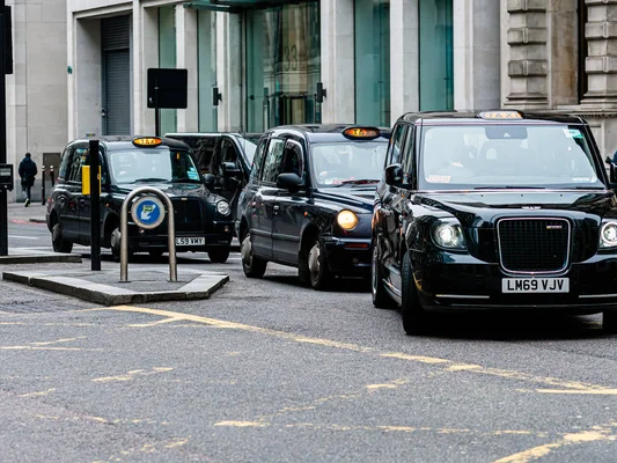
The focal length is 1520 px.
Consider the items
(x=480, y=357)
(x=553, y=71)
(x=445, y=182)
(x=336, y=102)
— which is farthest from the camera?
(x=336, y=102)

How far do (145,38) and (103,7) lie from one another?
3.53 metres

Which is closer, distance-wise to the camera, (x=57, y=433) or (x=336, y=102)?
(x=57, y=433)

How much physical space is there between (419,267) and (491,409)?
3068 millimetres

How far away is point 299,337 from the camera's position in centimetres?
1147

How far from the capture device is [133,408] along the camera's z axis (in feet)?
27.2

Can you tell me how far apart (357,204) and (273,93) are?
24250 mm

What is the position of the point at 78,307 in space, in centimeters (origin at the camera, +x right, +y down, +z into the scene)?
(-212, 70, 1395)

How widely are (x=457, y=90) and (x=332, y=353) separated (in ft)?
72.9

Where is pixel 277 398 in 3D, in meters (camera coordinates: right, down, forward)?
(-0.18, 0.94, 8.53)

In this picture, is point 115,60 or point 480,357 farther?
point 115,60

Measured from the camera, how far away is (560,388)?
8.82 meters

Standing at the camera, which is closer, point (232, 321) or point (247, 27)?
point (232, 321)

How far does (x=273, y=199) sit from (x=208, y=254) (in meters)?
4.61

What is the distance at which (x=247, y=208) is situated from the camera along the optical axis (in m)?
18.4

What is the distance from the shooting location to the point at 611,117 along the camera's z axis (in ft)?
91.6

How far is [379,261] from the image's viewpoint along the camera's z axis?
43.5 feet

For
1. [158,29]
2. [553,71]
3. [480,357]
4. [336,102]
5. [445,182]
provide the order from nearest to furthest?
[480,357] < [445,182] < [553,71] < [336,102] < [158,29]

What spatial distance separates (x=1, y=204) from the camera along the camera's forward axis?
19526 mm

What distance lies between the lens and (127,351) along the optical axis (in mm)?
10712

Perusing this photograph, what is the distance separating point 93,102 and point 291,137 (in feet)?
112

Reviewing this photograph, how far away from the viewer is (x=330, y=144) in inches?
662

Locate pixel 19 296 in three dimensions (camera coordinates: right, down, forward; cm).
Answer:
(-288, 65, 1508)
